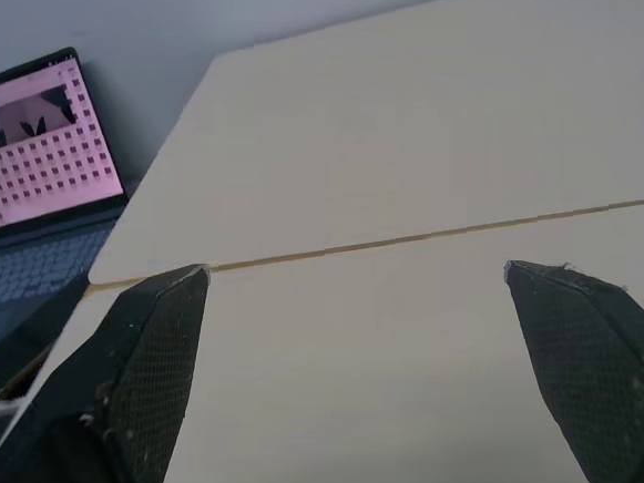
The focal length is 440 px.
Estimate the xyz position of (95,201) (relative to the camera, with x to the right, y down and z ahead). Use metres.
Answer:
(-0.295, -0.053, 0.571)

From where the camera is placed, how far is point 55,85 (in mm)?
540

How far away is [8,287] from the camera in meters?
0.53

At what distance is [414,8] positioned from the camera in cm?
49.3

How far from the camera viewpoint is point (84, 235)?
570mm

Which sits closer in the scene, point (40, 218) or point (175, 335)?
point (175, 335)

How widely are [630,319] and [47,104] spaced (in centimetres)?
64.8

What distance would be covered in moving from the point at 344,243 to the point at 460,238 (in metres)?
0.06

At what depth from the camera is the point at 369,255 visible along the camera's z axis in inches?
8.90

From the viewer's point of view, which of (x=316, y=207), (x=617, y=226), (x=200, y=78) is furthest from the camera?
(x=200, y=78)

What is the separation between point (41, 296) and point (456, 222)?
0.48 meters

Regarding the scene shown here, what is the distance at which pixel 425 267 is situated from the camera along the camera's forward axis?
0.21 meters

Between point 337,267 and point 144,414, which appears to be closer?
point 144,414

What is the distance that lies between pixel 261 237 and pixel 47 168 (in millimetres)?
459

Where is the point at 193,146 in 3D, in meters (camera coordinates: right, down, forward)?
(-0.111, -0.081, 0.377)

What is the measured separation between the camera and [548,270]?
0.09 m

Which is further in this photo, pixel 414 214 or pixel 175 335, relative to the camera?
pixel 414 214

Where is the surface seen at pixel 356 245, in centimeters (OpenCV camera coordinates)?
(1.8, 0.2, 23.4)

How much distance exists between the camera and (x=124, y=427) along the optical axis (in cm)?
6.0

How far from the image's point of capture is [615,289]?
0.07 metres

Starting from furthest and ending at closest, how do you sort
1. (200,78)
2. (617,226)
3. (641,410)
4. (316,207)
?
1. (200,78)
2. (316,207)
3. (617,226)
4. (641,410)

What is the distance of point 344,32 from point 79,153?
0.36 meters

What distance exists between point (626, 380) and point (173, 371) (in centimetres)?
7.2
